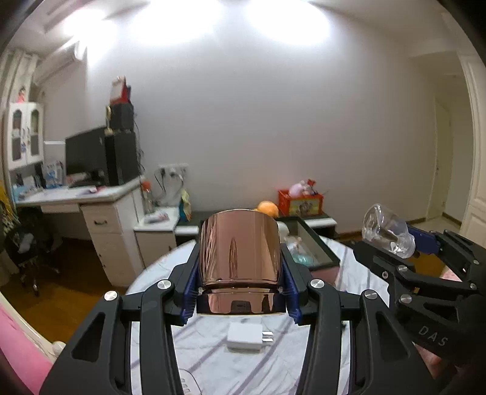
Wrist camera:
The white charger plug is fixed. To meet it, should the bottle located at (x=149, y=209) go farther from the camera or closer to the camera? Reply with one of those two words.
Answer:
closer
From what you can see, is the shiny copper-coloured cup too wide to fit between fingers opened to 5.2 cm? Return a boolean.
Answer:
false
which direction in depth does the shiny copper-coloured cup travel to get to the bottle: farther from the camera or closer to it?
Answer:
farther
